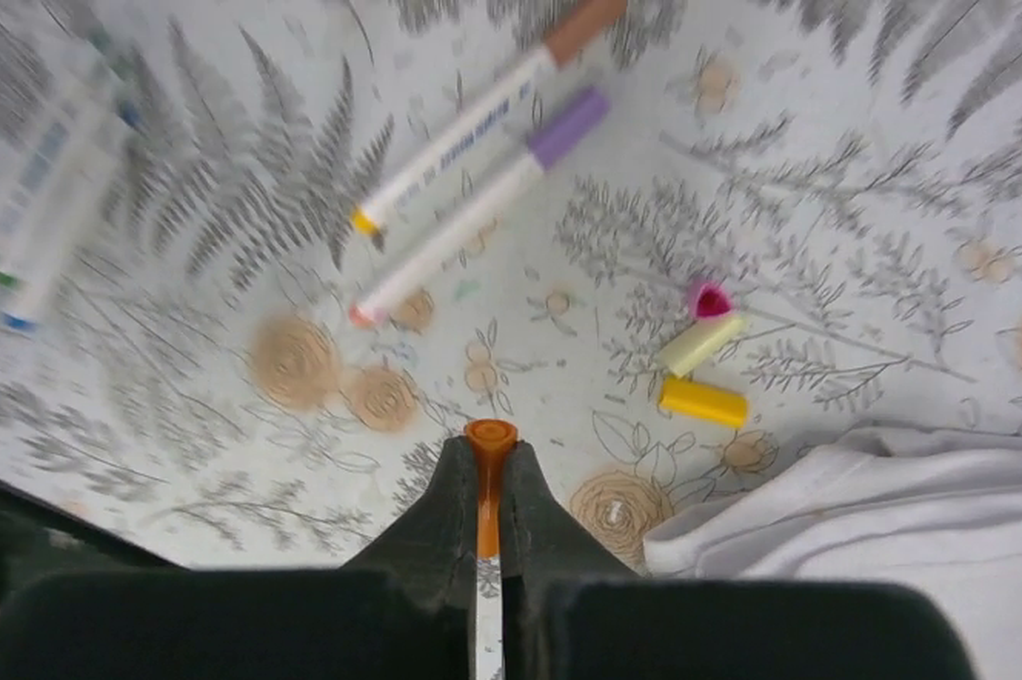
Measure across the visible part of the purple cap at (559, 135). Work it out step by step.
True span ≈ 3.0 cm
Endpoints: (536, 158), (602, 95)
Apparent span = sqrt((602 - 536)^2 + (158 - 95)^2) = 91 px
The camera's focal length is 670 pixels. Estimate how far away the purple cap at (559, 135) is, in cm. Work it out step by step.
Depth = focal length * true span / apparent span = 670 * 3.0 / 91 = 22.1 cm
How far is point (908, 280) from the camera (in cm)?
22.8
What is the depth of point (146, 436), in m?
0.30
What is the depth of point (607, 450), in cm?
25.9
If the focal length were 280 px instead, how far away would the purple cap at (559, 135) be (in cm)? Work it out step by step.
Depth = focal length * true span / apparent span = 280 * 3.0 / 91 = 9.2 cm
